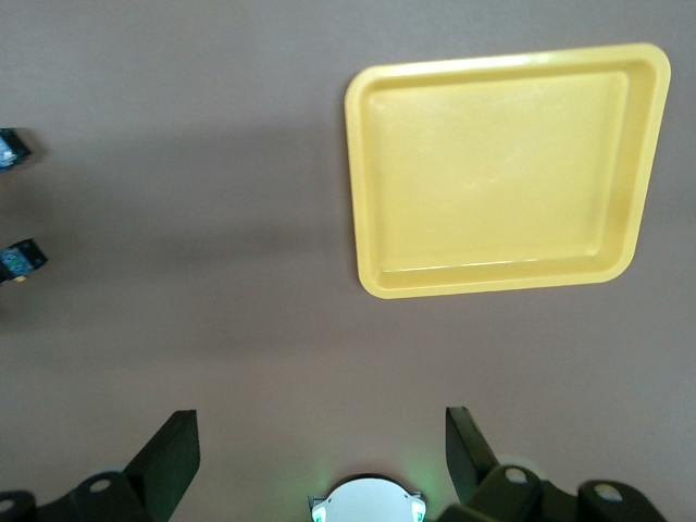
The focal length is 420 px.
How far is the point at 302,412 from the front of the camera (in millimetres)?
625

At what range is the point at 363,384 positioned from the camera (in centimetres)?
60.5

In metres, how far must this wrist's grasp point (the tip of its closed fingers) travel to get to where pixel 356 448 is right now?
0.541

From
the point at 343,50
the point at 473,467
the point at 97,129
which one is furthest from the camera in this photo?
the point at 97,129

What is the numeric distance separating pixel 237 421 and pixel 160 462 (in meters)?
0.555

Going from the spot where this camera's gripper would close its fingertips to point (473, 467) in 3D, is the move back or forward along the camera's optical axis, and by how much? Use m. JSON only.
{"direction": "back", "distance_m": 0.048}

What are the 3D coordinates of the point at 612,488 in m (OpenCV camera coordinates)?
(0.060, 0.052, 0.096)

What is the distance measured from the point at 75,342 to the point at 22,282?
10.2 cm

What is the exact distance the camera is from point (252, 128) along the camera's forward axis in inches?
18.27

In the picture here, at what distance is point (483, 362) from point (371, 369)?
0.158 metres

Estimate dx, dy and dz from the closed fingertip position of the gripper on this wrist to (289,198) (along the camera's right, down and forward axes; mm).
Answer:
(-61, -135, 332)

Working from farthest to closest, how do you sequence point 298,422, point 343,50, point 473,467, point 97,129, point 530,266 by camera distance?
1. point 298,422
2. point 530,266
3. point 97,129
4. point 343,50
5. point 473,467

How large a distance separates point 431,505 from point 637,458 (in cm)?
34.0

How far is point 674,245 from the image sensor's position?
522 mm

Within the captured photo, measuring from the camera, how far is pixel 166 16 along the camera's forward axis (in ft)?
1.379

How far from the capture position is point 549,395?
2.018 feet

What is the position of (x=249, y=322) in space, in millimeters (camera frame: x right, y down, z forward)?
(-135, 80, 562)

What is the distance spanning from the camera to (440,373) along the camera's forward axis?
0.598 metres

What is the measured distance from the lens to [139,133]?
18.30 inches

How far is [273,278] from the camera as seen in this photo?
537mm

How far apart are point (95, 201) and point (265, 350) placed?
282 mm

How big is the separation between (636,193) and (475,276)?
202 mm

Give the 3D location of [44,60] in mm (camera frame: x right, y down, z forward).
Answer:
(-320, -211, 435)

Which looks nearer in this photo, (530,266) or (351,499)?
(530,266)

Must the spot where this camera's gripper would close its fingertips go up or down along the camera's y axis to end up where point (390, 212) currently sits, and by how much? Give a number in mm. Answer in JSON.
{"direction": "up", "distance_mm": 120}

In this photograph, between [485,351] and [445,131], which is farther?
[485,351]

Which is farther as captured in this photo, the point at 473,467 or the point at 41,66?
the point at 41,66
